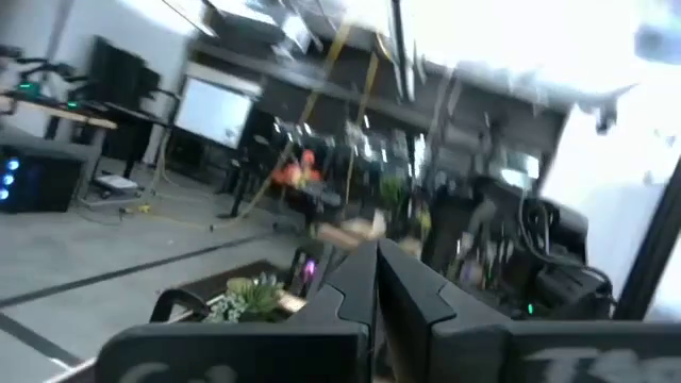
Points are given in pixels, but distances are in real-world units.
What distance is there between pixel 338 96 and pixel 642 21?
9.627 feet

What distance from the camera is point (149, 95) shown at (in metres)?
4.047

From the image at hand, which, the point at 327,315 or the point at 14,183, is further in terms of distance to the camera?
the point at 14,183

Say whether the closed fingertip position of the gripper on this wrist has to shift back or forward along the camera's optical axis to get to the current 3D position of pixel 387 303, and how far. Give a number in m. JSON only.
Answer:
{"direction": "back", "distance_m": 0.020}

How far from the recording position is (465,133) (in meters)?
4.084

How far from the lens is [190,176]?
4.901 meters

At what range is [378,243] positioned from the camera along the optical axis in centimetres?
10.3

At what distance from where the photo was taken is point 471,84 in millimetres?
4084

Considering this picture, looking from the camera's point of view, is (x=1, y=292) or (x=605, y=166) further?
(x=605, y=166)

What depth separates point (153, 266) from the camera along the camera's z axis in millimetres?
2589

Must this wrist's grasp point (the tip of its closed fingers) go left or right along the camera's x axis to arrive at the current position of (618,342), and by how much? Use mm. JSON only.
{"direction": "right", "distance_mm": 18}

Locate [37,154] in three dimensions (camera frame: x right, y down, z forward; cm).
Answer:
(-233.5, -30.8, 260.0)

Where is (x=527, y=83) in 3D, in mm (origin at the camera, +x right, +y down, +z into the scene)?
(1992, -1212, 3712)

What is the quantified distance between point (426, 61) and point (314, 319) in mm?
4358

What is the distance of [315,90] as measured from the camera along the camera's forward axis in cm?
443.3

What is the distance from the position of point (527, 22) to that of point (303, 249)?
2.729 m

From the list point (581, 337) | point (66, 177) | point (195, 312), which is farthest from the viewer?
point (66, 177)

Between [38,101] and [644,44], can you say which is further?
[644,44]

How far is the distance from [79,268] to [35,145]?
1.245m

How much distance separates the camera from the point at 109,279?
2.233m

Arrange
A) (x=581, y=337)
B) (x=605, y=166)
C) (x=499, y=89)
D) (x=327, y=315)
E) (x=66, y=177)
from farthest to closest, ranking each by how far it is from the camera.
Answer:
(x=499, y=89)
(x=605, y=166)
(x=66, y=177)
(x=327, y=315)
(x=581, y=337)

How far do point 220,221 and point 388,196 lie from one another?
7.692ft

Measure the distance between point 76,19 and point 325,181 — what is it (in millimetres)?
3135

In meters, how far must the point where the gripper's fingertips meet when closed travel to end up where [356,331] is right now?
0.075

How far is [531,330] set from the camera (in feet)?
0.114

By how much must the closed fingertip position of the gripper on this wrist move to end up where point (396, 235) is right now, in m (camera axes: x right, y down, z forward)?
(0.372, 0.275, 2.396)

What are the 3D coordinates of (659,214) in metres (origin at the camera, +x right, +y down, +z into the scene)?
(0.550, 0.034, 0.595)
